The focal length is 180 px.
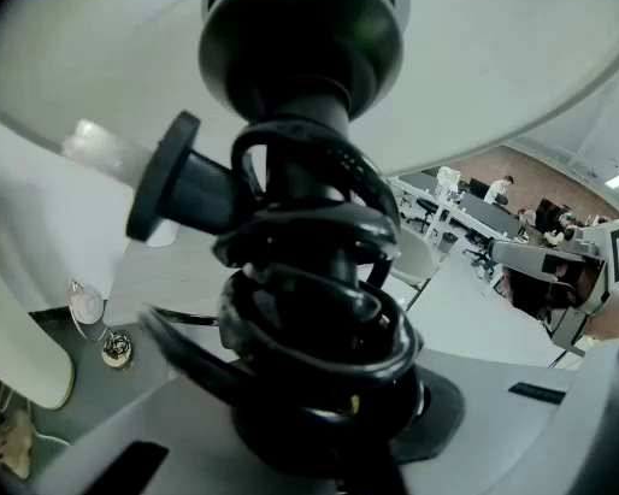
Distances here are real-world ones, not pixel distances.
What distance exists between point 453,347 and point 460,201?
183.2cm

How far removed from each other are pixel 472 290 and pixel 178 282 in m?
2.92

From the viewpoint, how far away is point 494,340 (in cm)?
118.7

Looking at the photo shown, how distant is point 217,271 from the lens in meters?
0.52

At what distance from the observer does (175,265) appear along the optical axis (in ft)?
1.66

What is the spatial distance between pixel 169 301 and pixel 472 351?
210.0 cm

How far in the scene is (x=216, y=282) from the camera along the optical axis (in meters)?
0.49

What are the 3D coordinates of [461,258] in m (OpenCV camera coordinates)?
(2.629, 0.185, 2.506)

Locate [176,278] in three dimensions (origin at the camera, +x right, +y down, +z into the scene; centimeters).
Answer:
(-38.0, 8.6, 46.7)

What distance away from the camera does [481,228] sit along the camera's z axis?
1.64 meters

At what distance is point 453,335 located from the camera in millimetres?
1256

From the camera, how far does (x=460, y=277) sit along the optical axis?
202.7 cm

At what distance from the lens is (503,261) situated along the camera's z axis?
12.6cm

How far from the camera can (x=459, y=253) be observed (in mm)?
2638

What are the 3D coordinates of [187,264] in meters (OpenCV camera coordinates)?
(-0.376, 0.050, 0.517)
